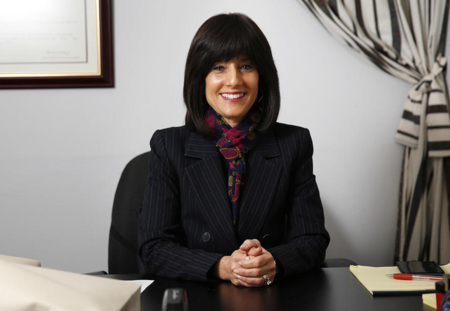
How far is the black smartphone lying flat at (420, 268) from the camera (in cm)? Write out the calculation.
Edge pixels: (397, 266), (441, 268)
Real span across the line of sight: about 9.5 cm
Span in the image = sqrt((441 - 397)^2 + (268 - 266)^2) = 44 px
Focal length: about 1420 px
Distance from the camera = focal length * real span / span in the image = 1420 * 9.5 / 44 = 306.6 cm
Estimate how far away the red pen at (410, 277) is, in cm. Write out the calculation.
Edge pixels: (386, 276), (442, 277)
Real span across the line of sight: about 11.7 cm
Span in the image = sqrt((442 - 386)^2 + (277 - 276)^2) = 56 px
Distance from the camera = focal length * real span / span in the image = 1420 * 11.7 / 56 = 296.7 cm
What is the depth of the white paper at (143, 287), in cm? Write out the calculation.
Edge pixels: (128, 281), (154, 281)
Real span across the line of sight: about 5.6 cm
Span in the image = 154 - 128 = 26 px
Distance from the camera = focal length * real span / span in the image = 1420 * 5.6 / 26 = 305.8 cm
